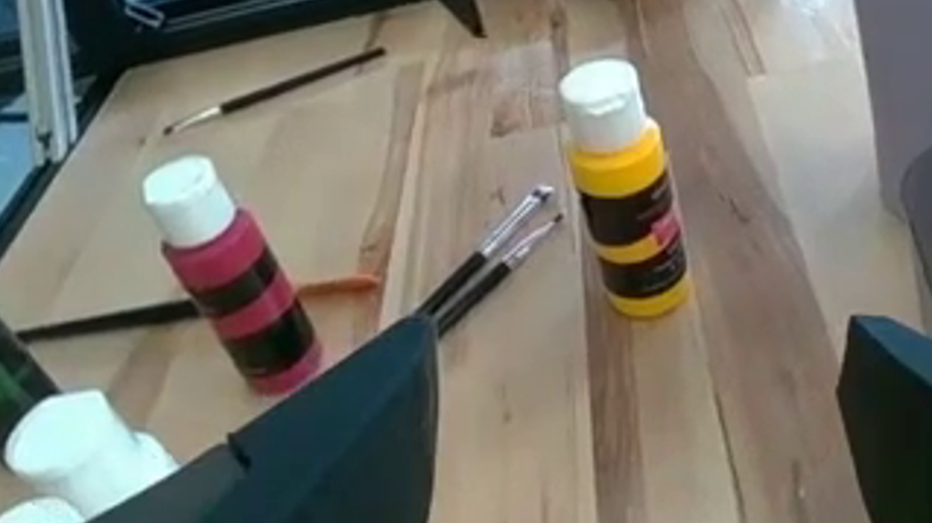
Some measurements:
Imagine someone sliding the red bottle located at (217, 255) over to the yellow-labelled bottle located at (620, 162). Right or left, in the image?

right

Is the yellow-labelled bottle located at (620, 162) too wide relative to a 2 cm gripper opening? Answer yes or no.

yes

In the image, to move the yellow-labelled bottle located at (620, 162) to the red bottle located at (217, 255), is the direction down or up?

down

